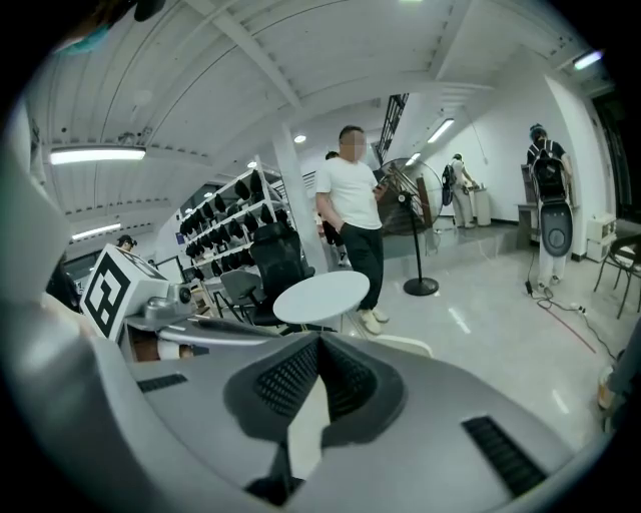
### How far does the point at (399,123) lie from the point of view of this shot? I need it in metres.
2.881

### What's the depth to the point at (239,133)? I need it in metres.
1.900

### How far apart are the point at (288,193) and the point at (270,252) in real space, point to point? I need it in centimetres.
101.5

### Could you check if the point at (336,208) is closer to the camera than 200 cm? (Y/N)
Y

